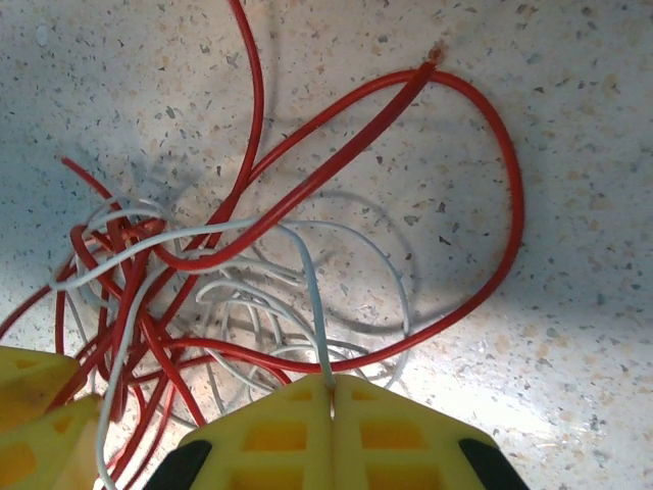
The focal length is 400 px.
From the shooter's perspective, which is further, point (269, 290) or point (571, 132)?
point (269, 290)

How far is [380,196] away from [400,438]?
75 millimetres

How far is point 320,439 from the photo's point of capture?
0.209 feet

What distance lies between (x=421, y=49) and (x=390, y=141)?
2.7cm

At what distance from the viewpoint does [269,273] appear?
14.6cm

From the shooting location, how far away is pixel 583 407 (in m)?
0.117

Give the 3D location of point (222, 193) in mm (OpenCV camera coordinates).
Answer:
(-39, -20, 147)

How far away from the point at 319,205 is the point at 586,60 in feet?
0.275

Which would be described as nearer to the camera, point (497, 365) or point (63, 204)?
point (497, 365)

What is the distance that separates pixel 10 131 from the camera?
0.180 metres

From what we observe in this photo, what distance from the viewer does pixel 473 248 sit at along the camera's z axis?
0.393 feet

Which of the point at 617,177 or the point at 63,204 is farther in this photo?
the point at 63,204

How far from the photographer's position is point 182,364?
164mm

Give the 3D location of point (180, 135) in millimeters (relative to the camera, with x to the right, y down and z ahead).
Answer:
(-55, -43, 149)

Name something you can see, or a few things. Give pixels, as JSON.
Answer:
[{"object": "thinner white strand", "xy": [316, 296]}]

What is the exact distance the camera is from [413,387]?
5.28 inches

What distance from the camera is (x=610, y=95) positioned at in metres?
0.102

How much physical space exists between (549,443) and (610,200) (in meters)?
0.075
